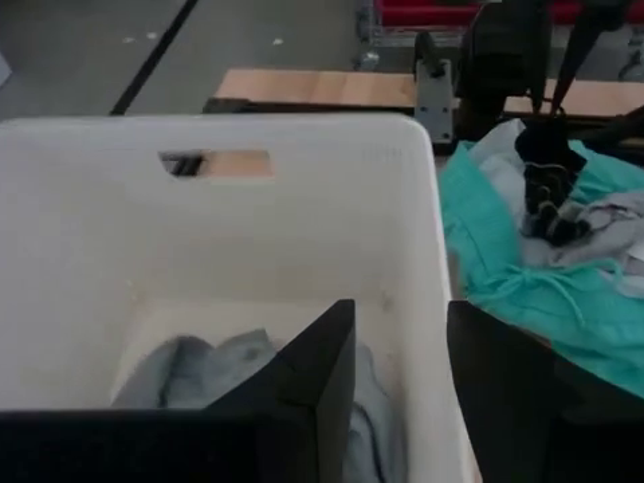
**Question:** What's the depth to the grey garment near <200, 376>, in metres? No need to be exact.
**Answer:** About 0.36 m.

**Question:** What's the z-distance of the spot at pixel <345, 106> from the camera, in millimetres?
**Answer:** About 637 mm.

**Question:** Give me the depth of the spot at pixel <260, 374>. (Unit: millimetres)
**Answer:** About 70 mm.

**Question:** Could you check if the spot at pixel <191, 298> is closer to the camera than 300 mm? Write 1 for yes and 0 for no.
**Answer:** 0

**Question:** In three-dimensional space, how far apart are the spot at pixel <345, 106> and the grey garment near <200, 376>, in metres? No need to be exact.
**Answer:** About 0.43 m.

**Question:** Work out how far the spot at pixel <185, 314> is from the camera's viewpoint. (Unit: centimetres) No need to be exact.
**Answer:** About 45 cm.

